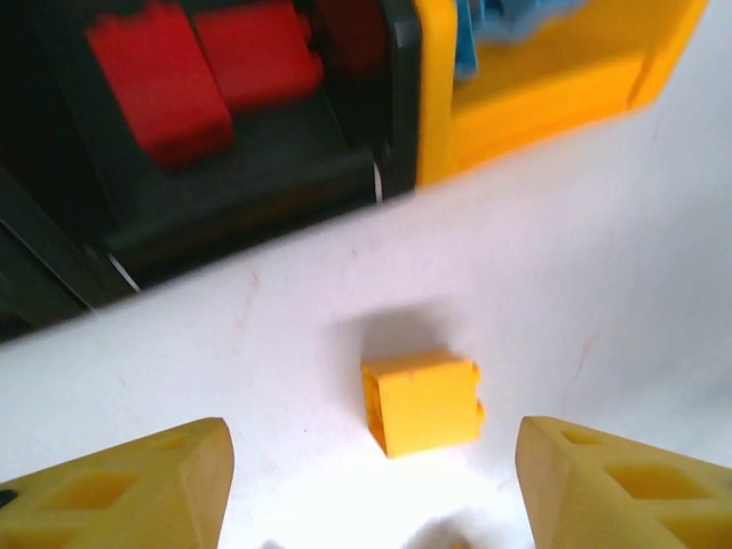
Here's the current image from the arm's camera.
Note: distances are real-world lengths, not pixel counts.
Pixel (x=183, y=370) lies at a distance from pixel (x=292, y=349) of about 0.044 metres.
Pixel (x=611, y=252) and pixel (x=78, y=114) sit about 0.248 metres from each other.
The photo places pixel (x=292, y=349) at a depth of 0.192 metres.
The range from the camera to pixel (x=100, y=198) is 0.165 metres.
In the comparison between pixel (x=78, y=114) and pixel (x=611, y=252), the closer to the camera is pixel (x=78, y=114).
